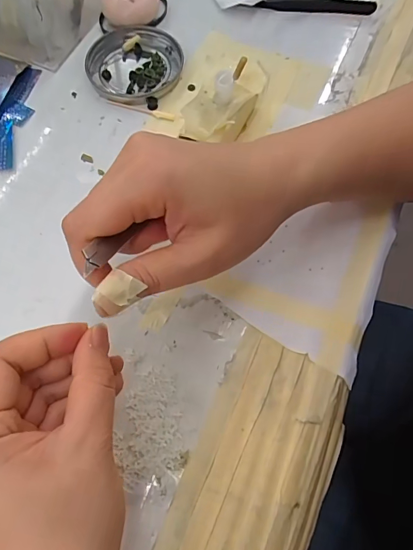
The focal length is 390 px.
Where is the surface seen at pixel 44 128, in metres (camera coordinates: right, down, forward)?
(-0.132, -0.117, 0.309)

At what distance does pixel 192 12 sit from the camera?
38.1 centimetres

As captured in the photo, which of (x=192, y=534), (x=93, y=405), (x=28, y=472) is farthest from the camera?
(x=192, y=534)

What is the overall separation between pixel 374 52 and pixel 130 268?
30.9 centimetres

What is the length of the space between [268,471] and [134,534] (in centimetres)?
8.1

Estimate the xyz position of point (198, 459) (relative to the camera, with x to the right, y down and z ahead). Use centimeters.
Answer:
(-0.5, 10.7, 21.4)

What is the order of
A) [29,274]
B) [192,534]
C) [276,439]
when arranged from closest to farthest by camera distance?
1. [192,534]
2. [276,439]
3. [29,274]

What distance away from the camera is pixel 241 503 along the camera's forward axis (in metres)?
0.201

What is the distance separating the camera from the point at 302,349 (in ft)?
0.802

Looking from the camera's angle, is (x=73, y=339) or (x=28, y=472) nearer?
(x=28, y=472)

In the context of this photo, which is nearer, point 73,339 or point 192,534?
point 73,339

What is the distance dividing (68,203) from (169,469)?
0.639ft

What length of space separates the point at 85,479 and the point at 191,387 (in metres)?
0.101

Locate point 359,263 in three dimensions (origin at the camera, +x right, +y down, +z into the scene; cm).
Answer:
(9.9, -0.5, 27.8)

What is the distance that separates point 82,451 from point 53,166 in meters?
0.224

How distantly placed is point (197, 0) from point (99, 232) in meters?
0.317

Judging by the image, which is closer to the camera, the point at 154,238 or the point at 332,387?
the point at 154,238

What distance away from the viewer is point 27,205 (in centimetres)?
27.7

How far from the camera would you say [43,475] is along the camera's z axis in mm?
132

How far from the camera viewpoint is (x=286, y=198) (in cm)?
20.2

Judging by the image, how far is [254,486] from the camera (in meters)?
0.206

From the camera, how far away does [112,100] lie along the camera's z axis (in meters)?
0.322

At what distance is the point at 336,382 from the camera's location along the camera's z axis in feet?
0.788
